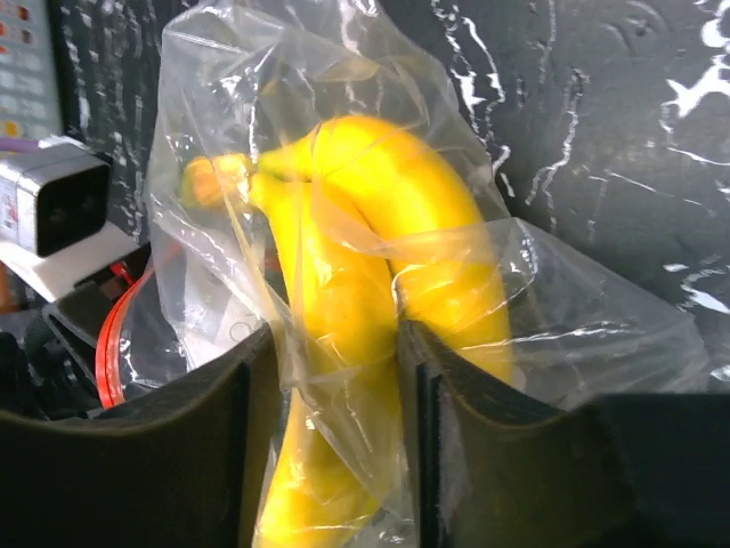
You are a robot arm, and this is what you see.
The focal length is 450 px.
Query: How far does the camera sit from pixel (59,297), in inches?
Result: 8.0 in
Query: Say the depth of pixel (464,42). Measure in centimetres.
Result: 20.7 cm
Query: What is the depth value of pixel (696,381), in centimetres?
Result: 17.0 cm
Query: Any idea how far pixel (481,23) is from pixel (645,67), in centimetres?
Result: 7.2 cm
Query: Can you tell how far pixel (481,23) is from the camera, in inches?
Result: 7.9 in
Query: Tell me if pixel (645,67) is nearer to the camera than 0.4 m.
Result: yes
